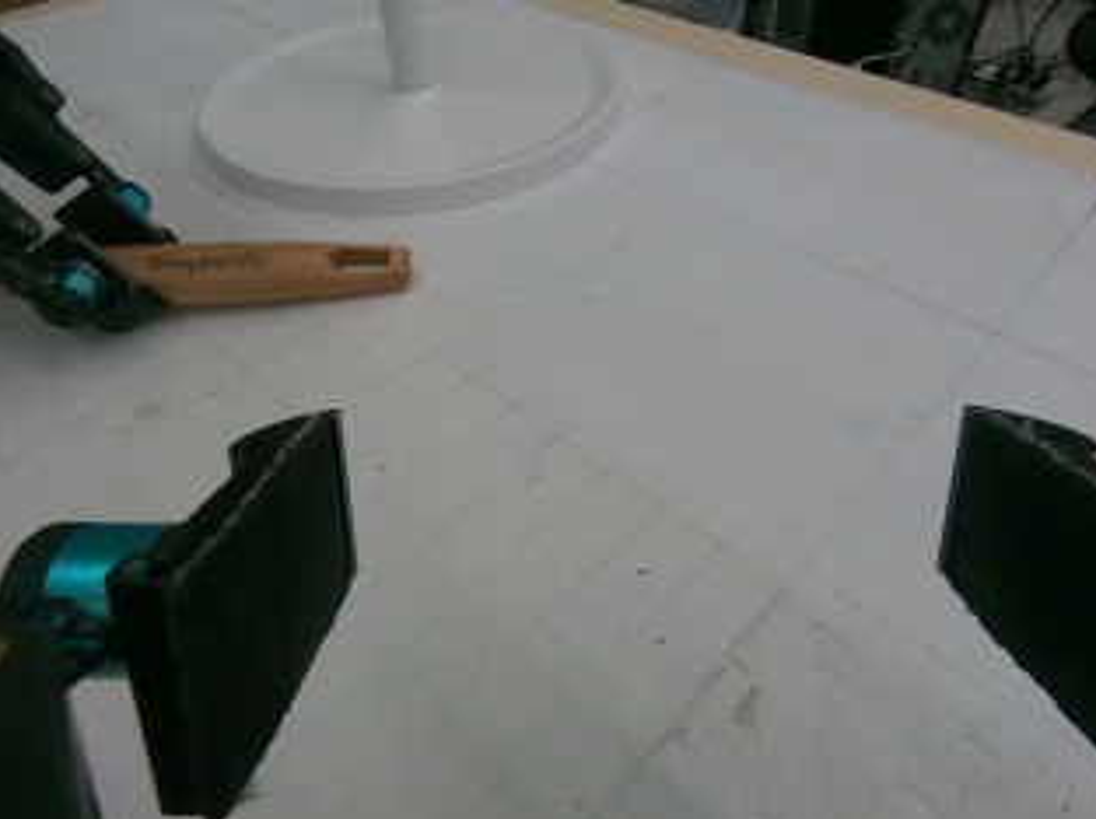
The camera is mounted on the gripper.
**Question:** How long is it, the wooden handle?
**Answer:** around 3.7 inches

